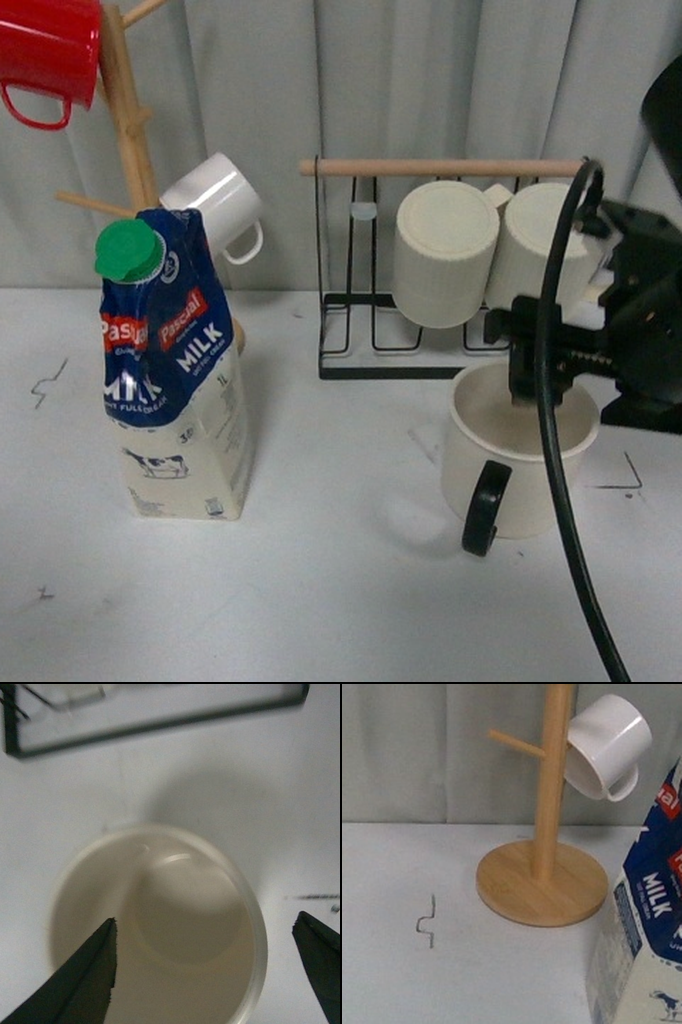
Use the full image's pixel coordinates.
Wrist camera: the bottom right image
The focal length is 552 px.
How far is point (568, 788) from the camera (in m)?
0.60
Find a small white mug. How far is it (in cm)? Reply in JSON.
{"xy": [607, 745], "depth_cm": 45.6}
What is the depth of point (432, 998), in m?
0.41
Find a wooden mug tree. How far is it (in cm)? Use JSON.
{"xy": [550, 763], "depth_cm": 45.3}
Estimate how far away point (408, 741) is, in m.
0.55
